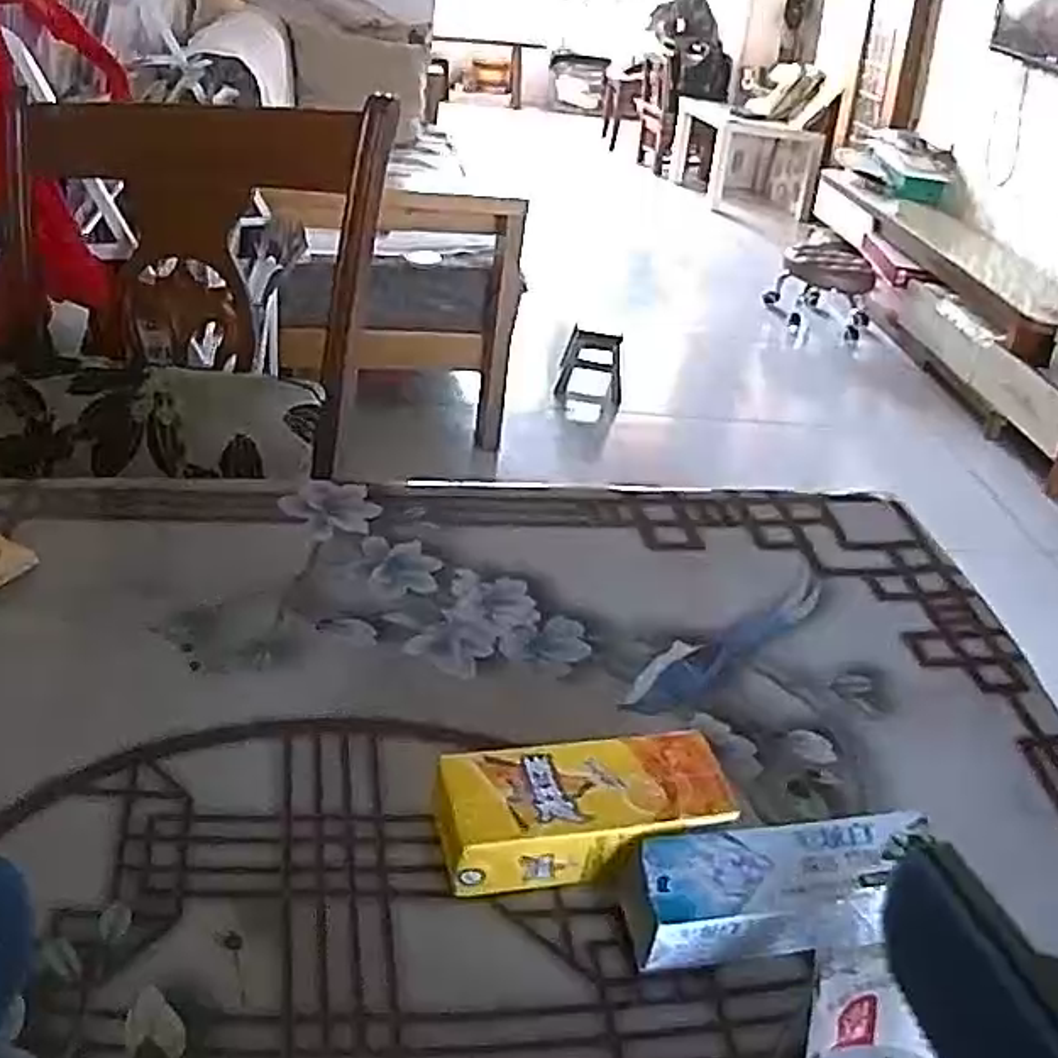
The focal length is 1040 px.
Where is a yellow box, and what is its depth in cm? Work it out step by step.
Pixel: (578, 810)
Opposite edges: (581, 742), (595, 881)
Apparent size = √((595 - 581)² + (881 - 742)²) = 140 px
True size ≈ 6.5 cm
Depth = focal length · true size / apparent size = 1040 · 6.5 / 140 = 48.3 cm
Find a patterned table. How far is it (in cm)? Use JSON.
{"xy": [298, 598], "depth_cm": 62.2}
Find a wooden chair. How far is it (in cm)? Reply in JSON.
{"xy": [197, 276], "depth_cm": 104.6}
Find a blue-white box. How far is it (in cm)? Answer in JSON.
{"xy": [764, 886], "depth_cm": 42.0}
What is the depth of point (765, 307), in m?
3.47
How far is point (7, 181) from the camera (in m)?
1.00
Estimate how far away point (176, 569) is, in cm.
63.6
